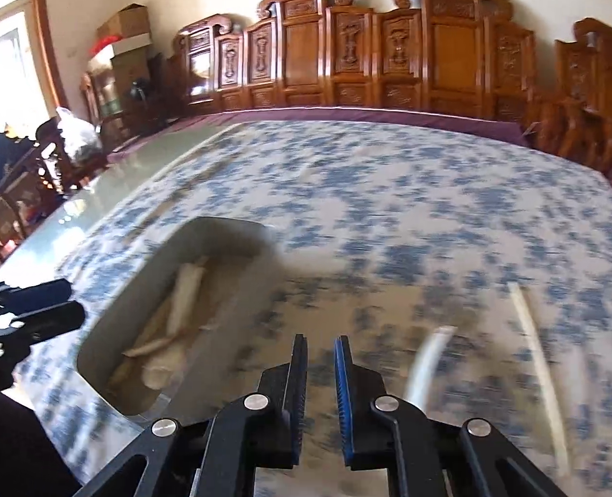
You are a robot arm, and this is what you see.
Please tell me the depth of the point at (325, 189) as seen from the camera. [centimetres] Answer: 42.2 centimetres
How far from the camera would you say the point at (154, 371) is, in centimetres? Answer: 20.5 centimetres
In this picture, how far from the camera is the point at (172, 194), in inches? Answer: 19.6 inches
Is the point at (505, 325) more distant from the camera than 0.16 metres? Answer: Yes
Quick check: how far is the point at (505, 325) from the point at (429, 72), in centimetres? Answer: 119.2 centimetres
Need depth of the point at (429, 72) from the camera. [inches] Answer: 40.1 inches
